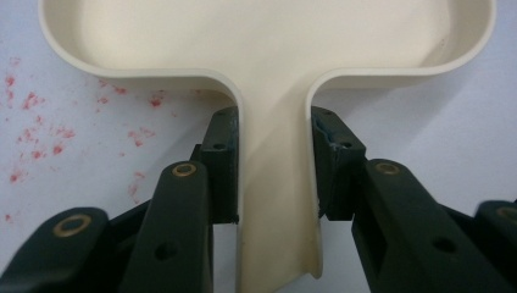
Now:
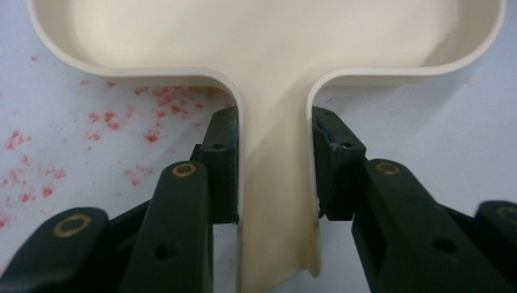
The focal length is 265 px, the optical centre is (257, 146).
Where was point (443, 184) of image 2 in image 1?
[432, 155]
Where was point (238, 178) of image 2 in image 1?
on the gripper
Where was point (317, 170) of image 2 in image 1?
on the gripper
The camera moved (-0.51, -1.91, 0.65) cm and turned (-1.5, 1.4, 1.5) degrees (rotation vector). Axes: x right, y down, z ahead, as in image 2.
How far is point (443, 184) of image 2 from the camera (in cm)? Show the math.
In image 1: (432, 155)
Lens distortion: small
With the camera's turn undone = (432, 155) rotated by (1.5, -1.4, -1.5) degrees = (423, 144)
Shift in y = 144 - 184 = -40 px
Pixels from centre = 144 - 146 = -2 px
Depth = (focal length · move down - pixels from centre · move ahead) / shift = (265 · (-1.91) - (-2) · 0.65) / (-40) = (-506.15 - (-1.3)) / (-40) = -504.85 / (-40) = 12.6 cm
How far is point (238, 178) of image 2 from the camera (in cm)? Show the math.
In image 1: it moves with the camera, so can't triangulate
Estimated depth ≈ 8.2 cm
